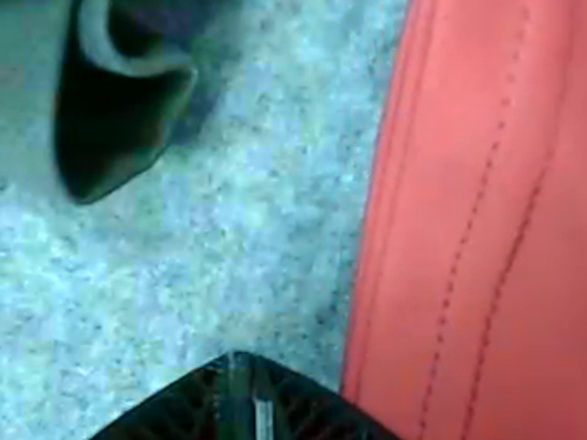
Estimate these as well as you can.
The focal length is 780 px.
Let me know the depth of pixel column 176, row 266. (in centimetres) 11.7cm from the camera.
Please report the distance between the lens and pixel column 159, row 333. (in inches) Roughly 4.7in from the viewpoint.
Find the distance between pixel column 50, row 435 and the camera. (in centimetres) Its depth is about 12.3cm.
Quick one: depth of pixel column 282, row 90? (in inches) That's 4.4in.
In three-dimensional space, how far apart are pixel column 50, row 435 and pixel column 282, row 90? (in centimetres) I'd say 6.5cm.
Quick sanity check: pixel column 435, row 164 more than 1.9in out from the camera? Yes
